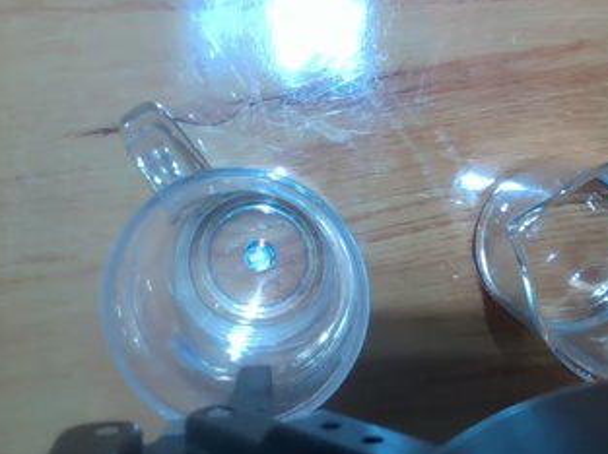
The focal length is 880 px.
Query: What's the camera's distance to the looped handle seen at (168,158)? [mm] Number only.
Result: 425
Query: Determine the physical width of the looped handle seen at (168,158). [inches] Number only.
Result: 1.1
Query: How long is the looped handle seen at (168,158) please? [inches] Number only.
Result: 1.6
